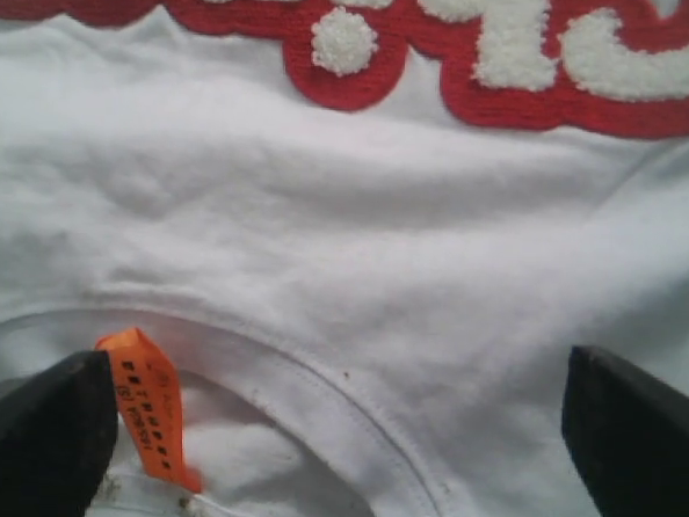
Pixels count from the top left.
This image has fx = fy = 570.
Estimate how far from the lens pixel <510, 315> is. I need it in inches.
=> 6.1
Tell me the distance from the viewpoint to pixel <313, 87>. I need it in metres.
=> 0.177
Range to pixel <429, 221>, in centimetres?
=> 16.5
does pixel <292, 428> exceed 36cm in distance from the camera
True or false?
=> False.
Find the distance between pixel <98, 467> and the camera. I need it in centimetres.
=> 11.3
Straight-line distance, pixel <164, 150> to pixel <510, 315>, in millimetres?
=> 111
